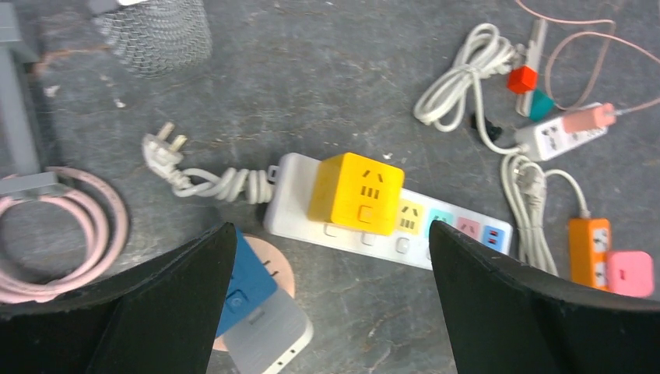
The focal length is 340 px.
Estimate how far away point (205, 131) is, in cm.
31.3
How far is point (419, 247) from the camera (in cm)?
36.7
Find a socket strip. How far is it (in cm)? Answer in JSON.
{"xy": [549, 142], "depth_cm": 45.2}
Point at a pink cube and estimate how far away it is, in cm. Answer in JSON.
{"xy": [631, 282], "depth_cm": 48.3}
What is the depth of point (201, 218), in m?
0.31
